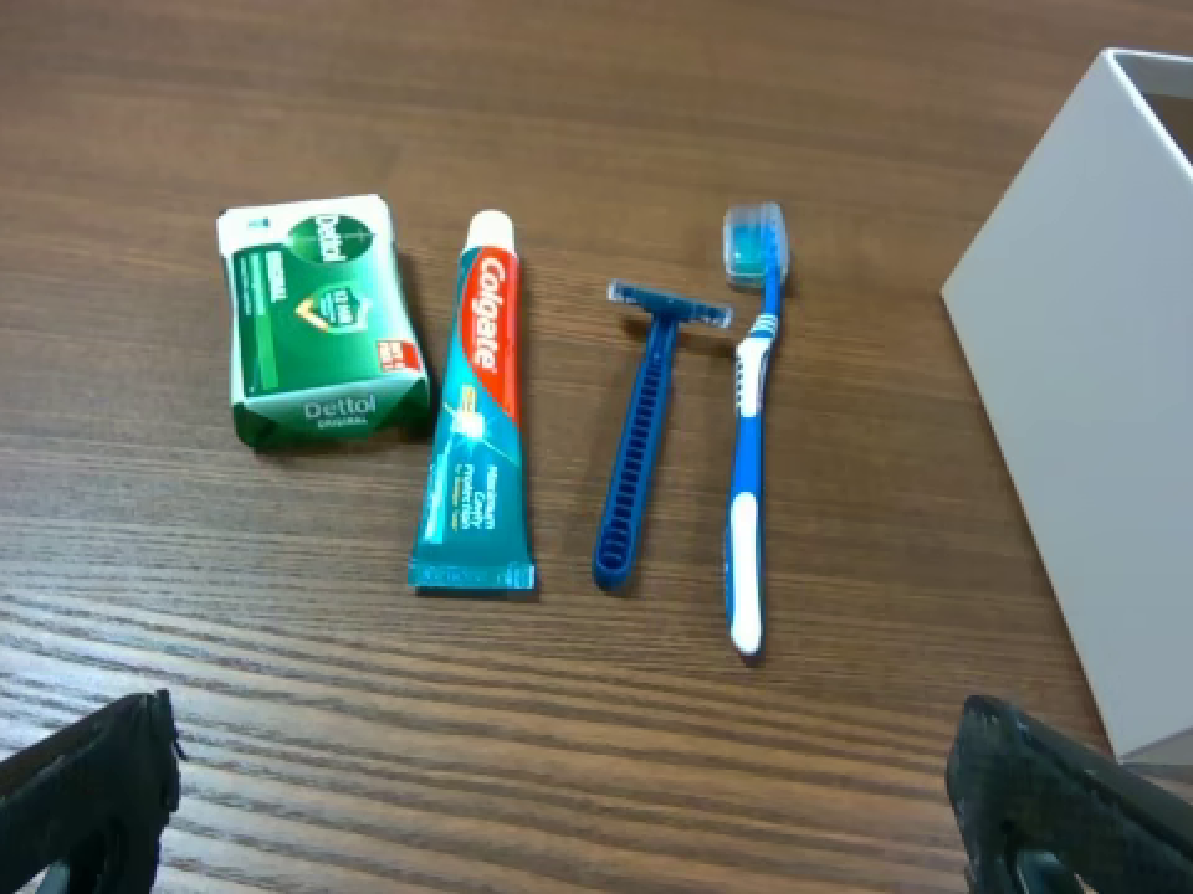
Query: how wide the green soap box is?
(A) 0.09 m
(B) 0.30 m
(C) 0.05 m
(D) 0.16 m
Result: (C)
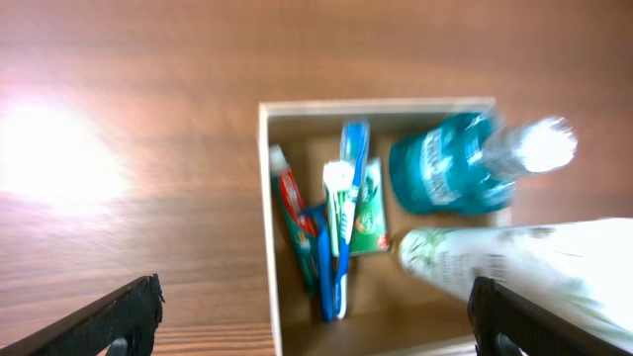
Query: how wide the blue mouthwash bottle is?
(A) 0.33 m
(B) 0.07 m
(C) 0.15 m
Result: (B)
